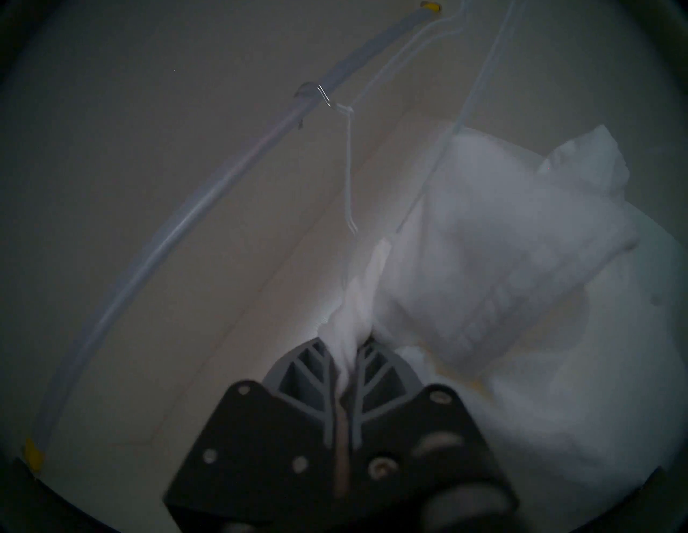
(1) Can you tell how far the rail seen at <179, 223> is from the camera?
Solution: 23.8cm
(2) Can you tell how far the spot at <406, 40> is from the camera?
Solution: 49.4cm
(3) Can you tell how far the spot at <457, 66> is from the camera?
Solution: 51.5cm
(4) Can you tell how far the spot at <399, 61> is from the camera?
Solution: 51.2cm
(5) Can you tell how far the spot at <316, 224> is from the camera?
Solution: 55.1cm
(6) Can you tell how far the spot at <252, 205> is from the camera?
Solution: 37.5cm
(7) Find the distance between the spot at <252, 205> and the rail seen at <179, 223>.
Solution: 14.7cm
